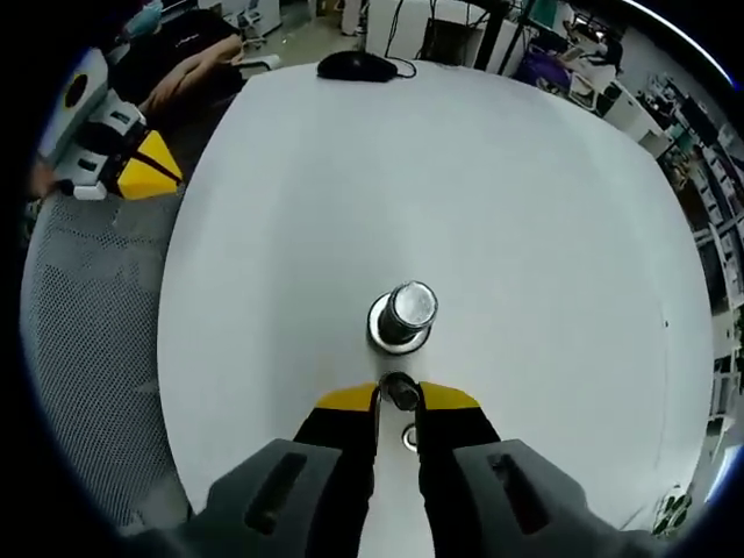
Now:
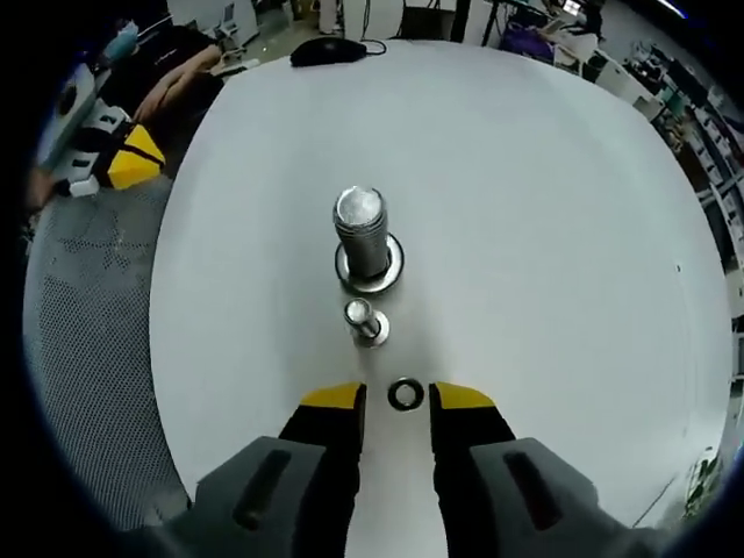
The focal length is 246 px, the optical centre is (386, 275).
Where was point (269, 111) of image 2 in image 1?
[291, 122]
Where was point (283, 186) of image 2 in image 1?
[304, 213]
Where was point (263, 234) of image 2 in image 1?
[282, 261]
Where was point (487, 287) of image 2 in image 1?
[485, 335]
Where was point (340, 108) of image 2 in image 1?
[364, 133]
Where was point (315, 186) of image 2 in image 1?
[337, 219]
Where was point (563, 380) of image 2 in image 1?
[539, 418]
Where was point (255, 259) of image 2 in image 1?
[273, 286]
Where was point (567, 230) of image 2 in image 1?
[563, 285]
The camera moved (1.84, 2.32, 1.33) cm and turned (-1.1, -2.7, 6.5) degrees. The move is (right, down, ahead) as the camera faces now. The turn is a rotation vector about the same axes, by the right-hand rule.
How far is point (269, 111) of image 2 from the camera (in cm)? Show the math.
In image 1: (291, 122)
Lens distortion: too large to triangulate
Estimated depth ~ 20.4 cm
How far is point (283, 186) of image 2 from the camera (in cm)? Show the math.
In image 1: (304, 213)
Lens distortion: too large to triangulate
Estimated depth ~ 16.6 cm
